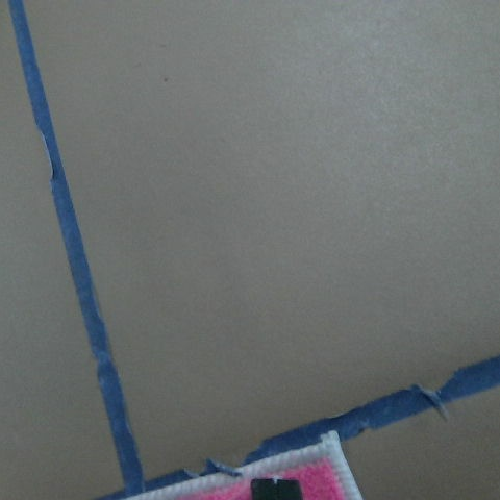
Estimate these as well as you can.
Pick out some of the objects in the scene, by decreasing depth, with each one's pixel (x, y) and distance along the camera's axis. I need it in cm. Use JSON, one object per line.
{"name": "blue tape", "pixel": [109, 382], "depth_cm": 22.6}
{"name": "blue tape", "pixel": [211, 466], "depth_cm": 20.3}
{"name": "pink and white cloth", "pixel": [323, 472], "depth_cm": 18.7}

